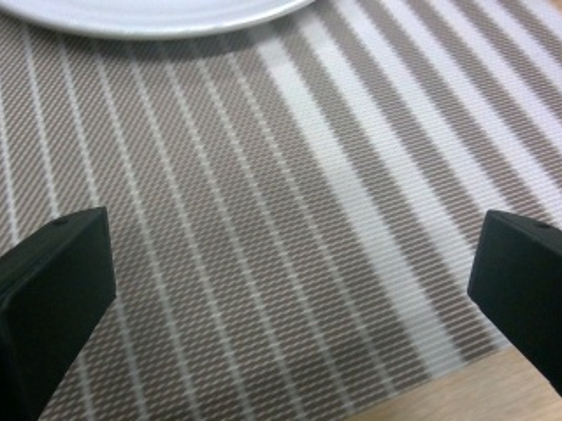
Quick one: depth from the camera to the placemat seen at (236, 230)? ~4.9 inches
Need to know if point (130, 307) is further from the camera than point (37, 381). yes
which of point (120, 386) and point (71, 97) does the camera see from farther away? point (71, 97)
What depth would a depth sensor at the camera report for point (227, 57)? ~6.2 inches
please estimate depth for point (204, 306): ~4.4 inches
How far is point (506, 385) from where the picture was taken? ~4.4 inches
